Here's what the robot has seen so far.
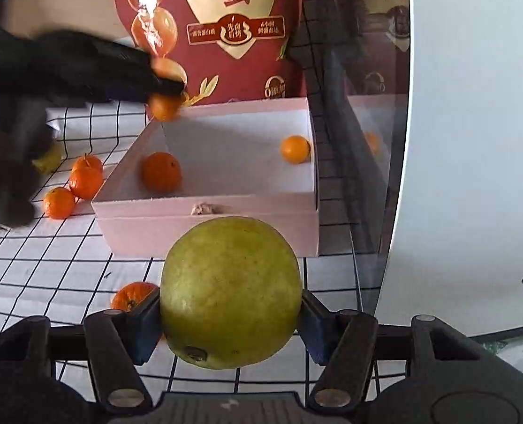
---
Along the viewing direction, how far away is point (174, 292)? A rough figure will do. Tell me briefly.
Looks like 0.11 m.
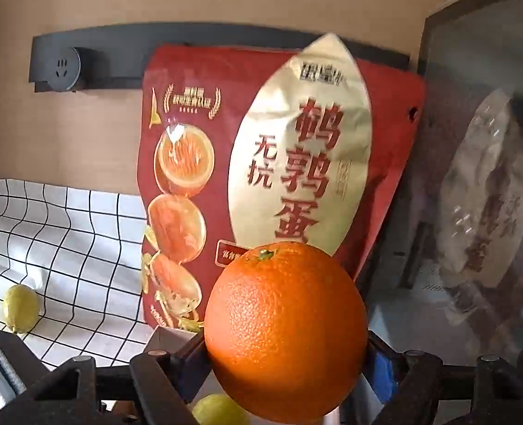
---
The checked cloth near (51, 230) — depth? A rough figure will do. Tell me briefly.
Estimated at 0.46 m.
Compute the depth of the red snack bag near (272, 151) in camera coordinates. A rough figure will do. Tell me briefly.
It's roughly 0.29 m from the lens.
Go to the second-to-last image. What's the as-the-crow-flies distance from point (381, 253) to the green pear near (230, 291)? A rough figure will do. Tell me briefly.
Looks like 0.09 m.
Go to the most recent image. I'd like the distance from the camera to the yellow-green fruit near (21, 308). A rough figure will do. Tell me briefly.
Close to 0.36 m.
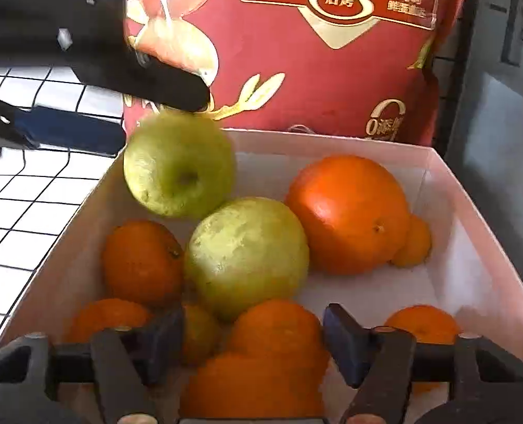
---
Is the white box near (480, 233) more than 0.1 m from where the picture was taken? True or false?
True
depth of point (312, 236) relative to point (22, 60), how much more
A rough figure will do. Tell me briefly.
Point (312, 236) is 0.10 m farther back.
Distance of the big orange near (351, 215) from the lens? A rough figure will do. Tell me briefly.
Depth: 0.19 m.
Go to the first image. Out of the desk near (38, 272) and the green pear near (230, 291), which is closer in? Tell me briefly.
The green pear is closest.
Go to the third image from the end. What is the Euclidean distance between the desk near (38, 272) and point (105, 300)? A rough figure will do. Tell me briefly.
Roughly 0.11 m in a straight line.
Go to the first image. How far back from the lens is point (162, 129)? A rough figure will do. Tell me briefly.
Roughly 0.44 m.
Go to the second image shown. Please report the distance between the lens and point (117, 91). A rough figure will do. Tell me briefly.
Somewhere near 0.40 m.
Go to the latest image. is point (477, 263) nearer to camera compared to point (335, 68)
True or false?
True
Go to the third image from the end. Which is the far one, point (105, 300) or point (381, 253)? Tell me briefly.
Farther: point (105, 300)
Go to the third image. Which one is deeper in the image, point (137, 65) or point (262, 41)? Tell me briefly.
That's point (262, 41).
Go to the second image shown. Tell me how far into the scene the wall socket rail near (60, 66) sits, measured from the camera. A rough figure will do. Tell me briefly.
The wall socket rail near (60, 66) sits about 0.36 m away.
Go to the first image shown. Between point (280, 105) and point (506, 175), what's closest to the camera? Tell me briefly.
Point (506, 175), I think.
